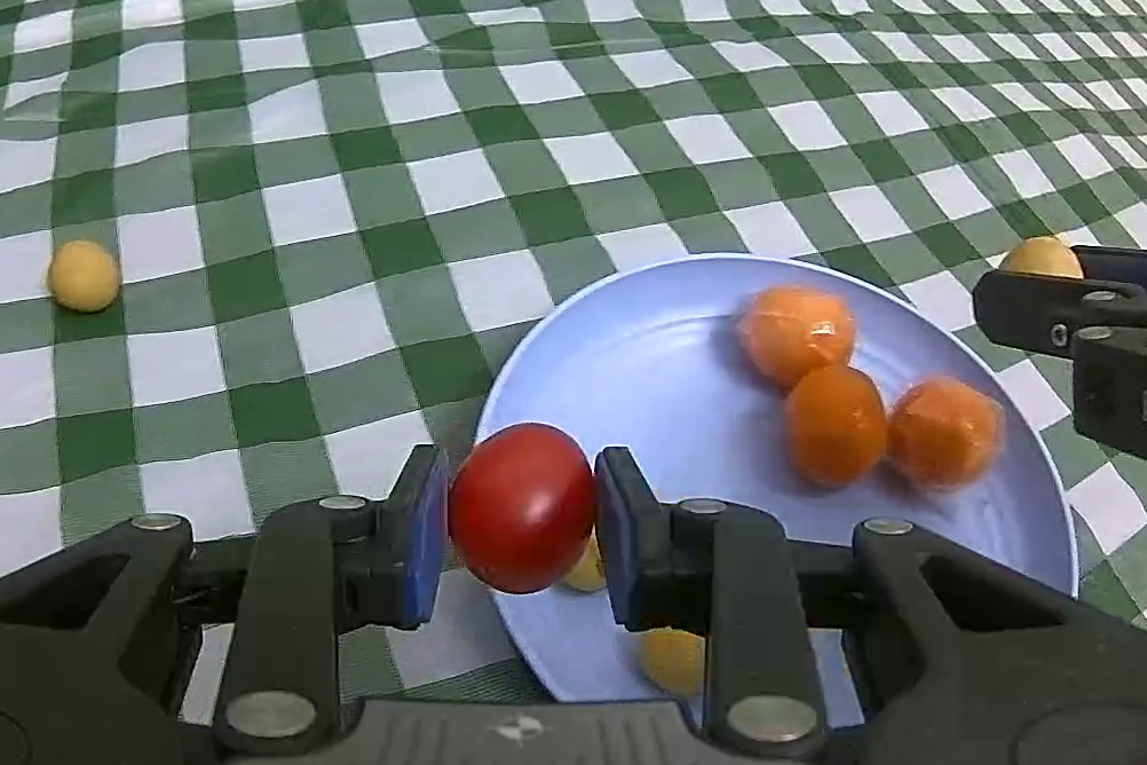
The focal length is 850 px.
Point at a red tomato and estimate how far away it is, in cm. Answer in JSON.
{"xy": [521, 505], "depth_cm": 14.0}
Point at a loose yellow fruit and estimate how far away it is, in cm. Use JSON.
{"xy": [81, 276], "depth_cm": 27.6}
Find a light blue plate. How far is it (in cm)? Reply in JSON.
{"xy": [642, 344], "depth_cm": 29.5}
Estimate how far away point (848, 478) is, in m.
0.252
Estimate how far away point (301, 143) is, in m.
0.354
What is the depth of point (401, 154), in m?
0.358
